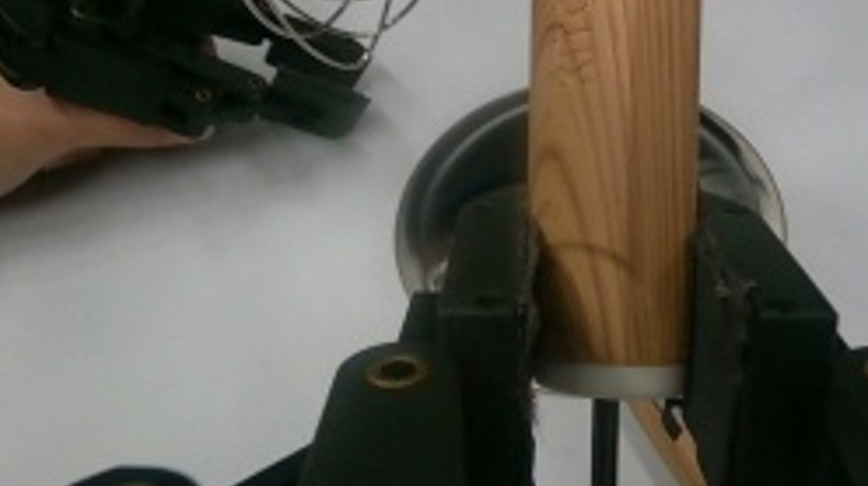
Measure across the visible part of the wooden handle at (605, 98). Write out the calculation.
True size ≈ 2.2 cm
Endpoints: (530, 98), (698, 100)
Size in the image = √((698 − 530)² + (100 − 98)²) = 168 px
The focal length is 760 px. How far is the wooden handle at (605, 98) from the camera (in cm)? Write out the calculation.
Distance from the camera = focal length × true size ÷ size in the image = 760 × 2.2 ÷ 168 = 10.0 cm
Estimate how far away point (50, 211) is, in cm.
32.2
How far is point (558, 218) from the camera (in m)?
0.095
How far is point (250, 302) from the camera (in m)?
0.286
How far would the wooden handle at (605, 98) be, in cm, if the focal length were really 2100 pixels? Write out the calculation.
Distance from the camera = focal length × true size ÷ size in the image = 2100 × 2.2 ÷ 168 = 27.5 cm
